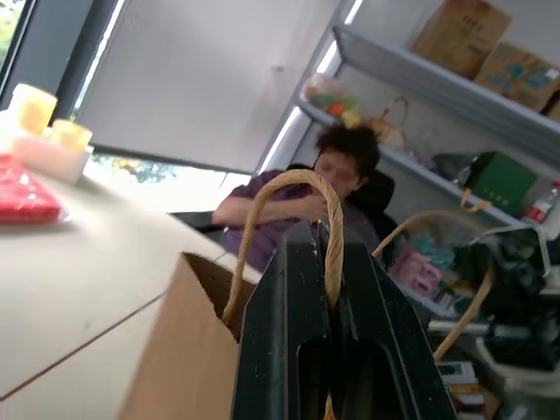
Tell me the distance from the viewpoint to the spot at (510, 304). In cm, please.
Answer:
21.9 cm.
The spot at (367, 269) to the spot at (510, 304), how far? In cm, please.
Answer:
20.4 cm.
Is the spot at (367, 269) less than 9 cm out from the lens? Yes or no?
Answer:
Yes.
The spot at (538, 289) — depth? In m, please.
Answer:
0.219 m.
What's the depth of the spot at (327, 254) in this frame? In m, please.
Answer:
0.071 m.
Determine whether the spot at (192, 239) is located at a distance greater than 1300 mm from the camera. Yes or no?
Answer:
No.
